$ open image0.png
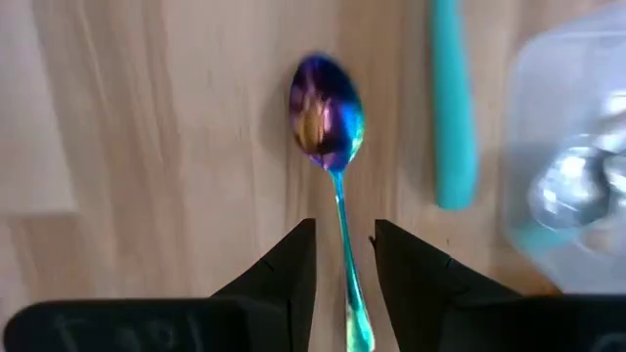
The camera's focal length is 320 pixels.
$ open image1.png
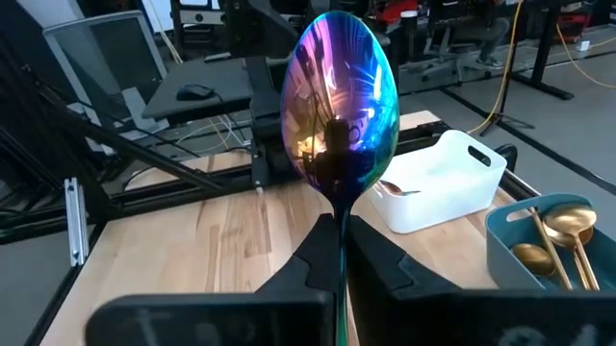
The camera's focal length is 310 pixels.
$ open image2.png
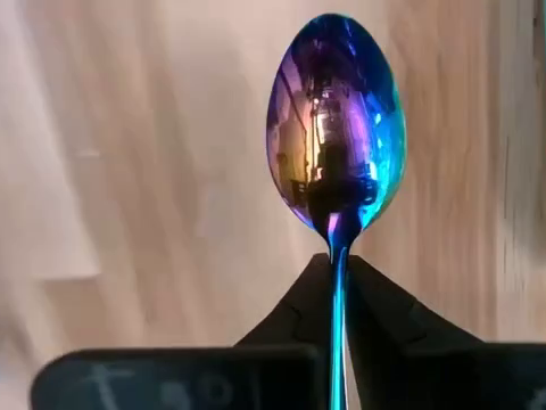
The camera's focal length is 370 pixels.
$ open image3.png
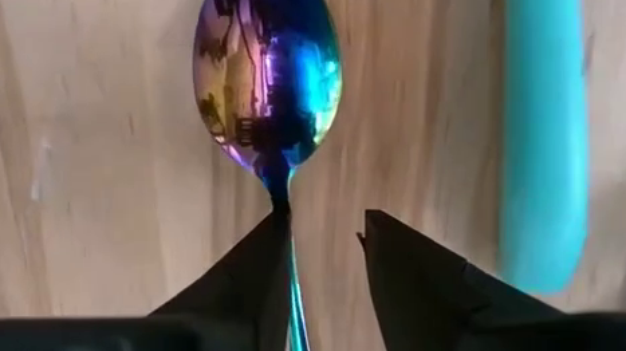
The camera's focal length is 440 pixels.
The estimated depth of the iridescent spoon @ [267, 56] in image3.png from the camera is 9.7cm.
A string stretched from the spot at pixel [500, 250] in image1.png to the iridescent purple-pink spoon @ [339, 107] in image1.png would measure 33.9cm.
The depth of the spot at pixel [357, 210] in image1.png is 54.3cm.
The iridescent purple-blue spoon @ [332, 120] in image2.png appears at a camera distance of 8.5cm.
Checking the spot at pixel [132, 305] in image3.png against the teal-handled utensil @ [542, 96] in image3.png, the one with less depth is the teal-handled utensil @ [542, 96] in image3.png.
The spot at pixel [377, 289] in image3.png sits 9.6cm from the camera.
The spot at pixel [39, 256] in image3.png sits 12.9cm from the camera.
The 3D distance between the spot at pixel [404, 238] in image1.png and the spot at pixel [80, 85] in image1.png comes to 183.4cm.
